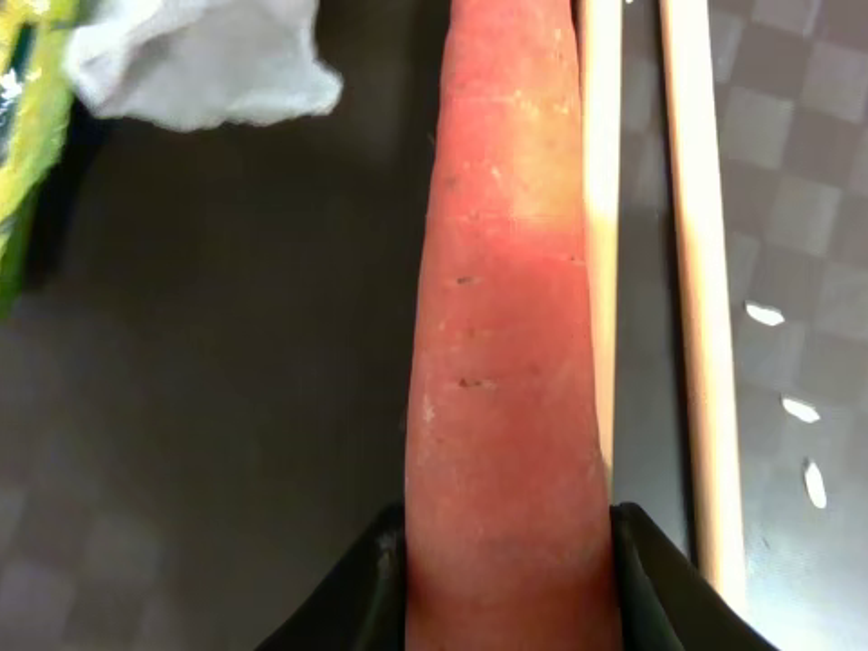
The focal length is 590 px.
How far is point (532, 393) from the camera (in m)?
0.074
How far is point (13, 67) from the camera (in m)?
0.093
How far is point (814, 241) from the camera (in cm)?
10.4
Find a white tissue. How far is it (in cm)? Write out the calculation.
Position in the image: (185, 64)
Edge pixels: (66, 65), (326, 65)
Apparent span = 326 - 66 = 260 px
Real span ≈ 3.6 cm
Depth = focal length · real span / apparent span = 590 · 3.6 / 260 = 8.2 cm
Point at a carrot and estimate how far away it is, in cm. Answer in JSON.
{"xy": [507, 514], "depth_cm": 7.1}
